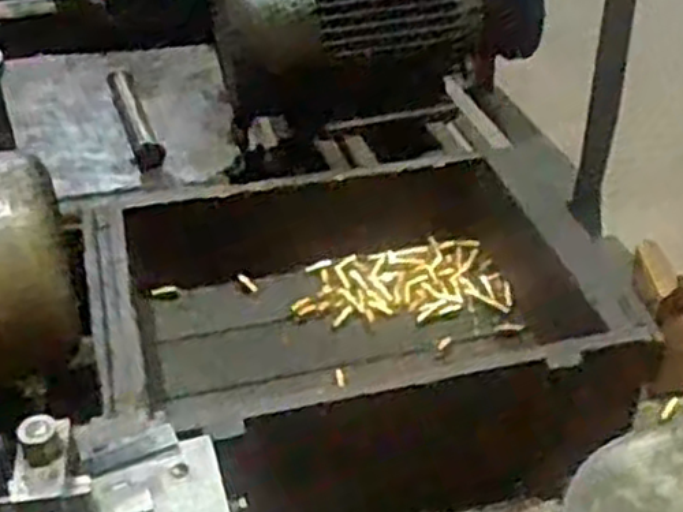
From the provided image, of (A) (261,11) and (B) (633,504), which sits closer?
(B) (633,504)

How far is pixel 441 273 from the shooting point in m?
0.951

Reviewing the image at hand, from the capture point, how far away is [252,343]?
2.928 ft

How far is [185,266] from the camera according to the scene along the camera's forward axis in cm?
95.4

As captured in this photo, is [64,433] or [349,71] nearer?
[64,433]

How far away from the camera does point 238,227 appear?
0.976 meters

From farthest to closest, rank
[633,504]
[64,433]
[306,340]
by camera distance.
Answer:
[306,340] → [633,504] → [64,433]

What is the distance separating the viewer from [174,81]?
1.125 m

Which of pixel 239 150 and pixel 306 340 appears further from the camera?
pixel 239 150

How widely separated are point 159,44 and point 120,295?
0.497m

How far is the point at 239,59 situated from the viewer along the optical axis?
1.018 metres

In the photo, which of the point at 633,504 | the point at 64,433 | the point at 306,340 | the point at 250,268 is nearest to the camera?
the point at 64,433

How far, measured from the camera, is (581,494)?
61.0cm

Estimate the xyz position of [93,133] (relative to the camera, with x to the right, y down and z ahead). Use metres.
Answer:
(-0.264, -0.131, 1.041)

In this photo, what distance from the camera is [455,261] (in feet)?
3.164

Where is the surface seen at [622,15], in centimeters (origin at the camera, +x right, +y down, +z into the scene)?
(26.3, -22.5, 89.4)

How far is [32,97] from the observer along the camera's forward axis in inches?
42.70

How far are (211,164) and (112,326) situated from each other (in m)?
0.275

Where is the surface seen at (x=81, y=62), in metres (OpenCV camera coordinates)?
(-0.311, -0.232, 1.166)

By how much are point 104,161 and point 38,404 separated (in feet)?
0.831

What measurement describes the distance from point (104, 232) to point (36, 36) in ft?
1.557

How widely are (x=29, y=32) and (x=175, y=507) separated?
2.799ft

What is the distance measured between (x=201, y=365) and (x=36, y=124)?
0.354 m
